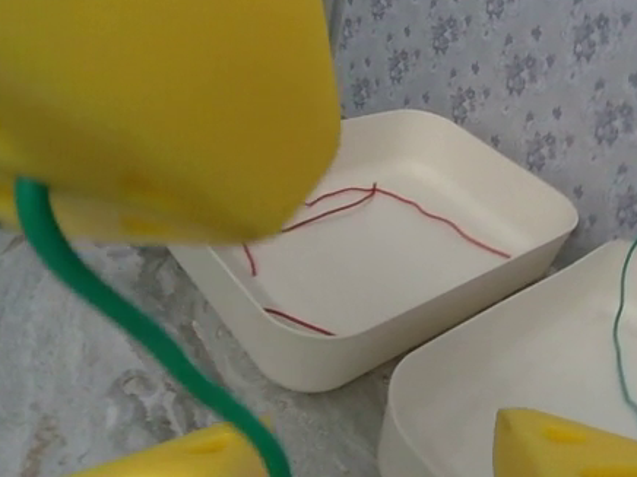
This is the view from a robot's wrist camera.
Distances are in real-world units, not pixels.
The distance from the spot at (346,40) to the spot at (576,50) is 35.2 centimetres.
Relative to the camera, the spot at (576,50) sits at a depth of 53.9 centimetres.
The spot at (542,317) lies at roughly 49.0 centimetres from the camera.
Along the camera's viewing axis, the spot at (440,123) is 66.9 centimetres out.
